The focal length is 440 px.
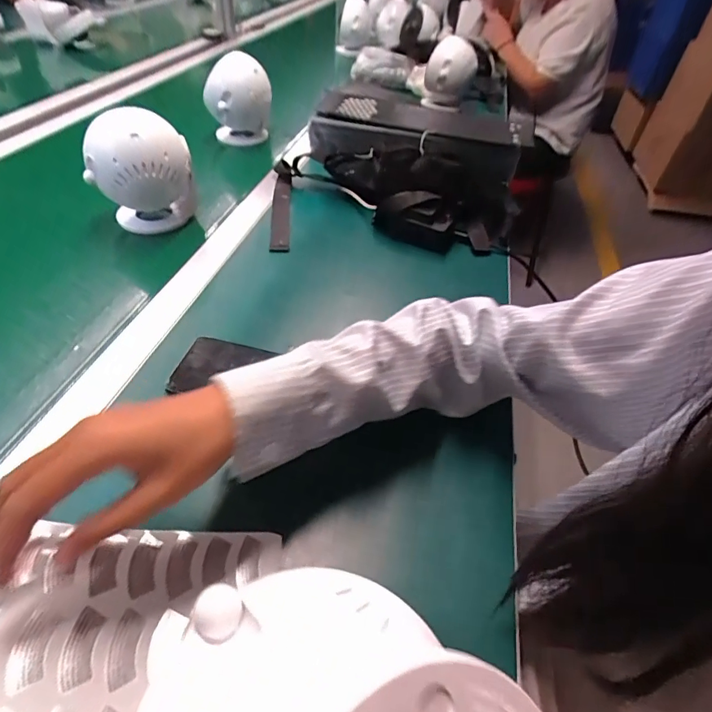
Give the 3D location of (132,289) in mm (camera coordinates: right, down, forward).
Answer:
(-255, -75, 504)

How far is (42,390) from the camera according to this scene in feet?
1.285

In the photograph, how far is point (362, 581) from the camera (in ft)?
0.616

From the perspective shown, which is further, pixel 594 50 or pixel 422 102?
pixel 594 50

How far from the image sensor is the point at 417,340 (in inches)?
12.93

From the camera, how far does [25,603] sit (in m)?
0.234

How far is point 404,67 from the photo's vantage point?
43.80 inches

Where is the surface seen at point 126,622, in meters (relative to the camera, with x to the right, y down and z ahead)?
(-0.129, 0.150, 0.249)

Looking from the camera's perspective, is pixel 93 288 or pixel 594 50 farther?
pixel 594 50

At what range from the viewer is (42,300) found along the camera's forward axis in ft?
1.543

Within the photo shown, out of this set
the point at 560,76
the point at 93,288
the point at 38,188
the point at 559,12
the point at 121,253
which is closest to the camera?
the point at 93,288

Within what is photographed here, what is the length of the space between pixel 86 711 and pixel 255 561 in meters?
0.109

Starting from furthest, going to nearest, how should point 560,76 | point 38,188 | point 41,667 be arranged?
point 560,76
point 38,188
point 41,667

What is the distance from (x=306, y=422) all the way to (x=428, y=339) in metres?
0.118

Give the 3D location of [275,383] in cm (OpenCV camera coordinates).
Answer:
(-4.9, 1.7, 26.8)

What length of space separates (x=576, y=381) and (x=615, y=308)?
5.0 cm

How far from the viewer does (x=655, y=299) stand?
24.3cm

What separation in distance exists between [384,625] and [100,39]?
2592 mm

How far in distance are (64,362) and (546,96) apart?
1465 millimetres

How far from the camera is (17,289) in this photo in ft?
1.626

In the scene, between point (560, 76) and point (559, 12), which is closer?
point (559, 12)

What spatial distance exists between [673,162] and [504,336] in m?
2.653

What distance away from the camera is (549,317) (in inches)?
11.41
